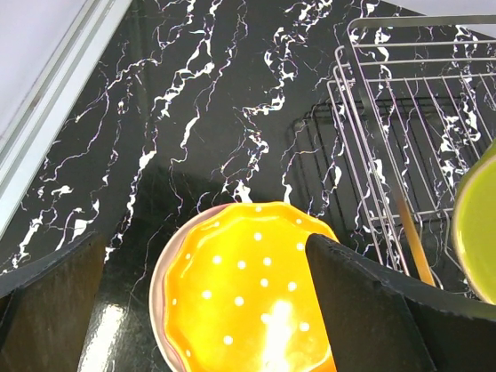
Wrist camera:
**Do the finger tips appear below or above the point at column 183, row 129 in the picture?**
below

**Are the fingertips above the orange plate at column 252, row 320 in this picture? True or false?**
true

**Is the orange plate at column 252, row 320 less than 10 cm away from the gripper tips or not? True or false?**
false

